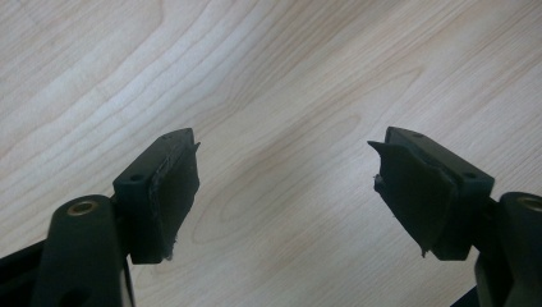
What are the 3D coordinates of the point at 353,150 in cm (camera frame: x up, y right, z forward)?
(0.2, 5.0, 16.9)

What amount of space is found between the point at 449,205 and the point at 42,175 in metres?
0.208

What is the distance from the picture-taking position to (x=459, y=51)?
17.0cm

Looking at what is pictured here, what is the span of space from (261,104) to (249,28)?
0.047 metres

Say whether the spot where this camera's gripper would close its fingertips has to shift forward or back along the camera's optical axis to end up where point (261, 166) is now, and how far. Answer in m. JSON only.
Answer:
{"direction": "forward", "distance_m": 0.061}

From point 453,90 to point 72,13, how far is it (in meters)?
0.238

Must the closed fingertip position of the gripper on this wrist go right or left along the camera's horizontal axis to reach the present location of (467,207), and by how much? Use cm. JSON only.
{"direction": "right", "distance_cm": 4.6}

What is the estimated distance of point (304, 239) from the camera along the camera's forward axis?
16.9 cm

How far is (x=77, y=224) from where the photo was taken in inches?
2.56

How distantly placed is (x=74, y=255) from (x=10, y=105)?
16.9cm

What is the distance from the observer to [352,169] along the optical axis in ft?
0.555

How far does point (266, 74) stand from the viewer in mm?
169

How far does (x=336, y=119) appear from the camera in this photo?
0.555ft

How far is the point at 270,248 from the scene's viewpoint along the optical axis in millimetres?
168

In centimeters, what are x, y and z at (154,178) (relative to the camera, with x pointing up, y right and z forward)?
(-0.7, -3.2, 7.5)

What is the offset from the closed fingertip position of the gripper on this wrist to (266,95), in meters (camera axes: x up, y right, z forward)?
(0.031, -0.008, 0.061)

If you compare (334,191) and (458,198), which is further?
(334,191)

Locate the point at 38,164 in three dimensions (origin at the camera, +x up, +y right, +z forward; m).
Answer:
(-0.006, -0.141, 0.167)

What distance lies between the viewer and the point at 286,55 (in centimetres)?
16.9

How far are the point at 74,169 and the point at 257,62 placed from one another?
0.423ft

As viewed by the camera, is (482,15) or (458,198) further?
(482,15)

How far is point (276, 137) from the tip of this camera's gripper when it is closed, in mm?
61

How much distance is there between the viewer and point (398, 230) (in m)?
0.169

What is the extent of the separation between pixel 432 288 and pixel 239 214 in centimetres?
12.7
